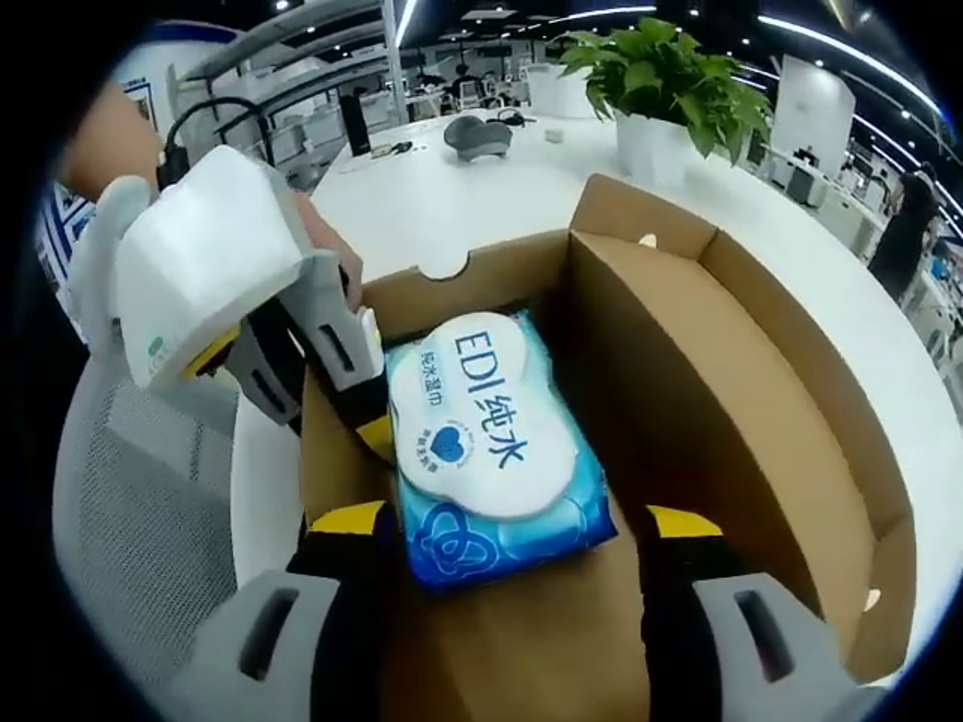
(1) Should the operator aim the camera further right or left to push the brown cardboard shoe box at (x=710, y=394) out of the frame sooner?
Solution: Left.
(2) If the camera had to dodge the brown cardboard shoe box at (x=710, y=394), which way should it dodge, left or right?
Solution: Left.
